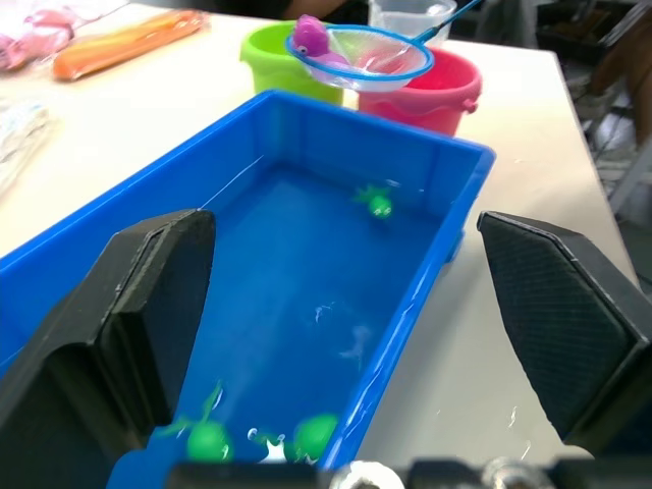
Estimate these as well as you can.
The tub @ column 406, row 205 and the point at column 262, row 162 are 12.7 centimetres apart.
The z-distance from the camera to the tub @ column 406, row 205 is 31.5 centimetres.
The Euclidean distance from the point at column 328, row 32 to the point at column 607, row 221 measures 28.4 centimetres.
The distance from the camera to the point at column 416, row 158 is 29.2 centimetres.
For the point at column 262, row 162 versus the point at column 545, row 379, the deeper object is the point at column 262, row 162.
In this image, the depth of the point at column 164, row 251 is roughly 6.6 centimetres.
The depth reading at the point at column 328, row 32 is 31.2 centimetres.
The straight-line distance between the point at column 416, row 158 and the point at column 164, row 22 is 55.7 centimetres.
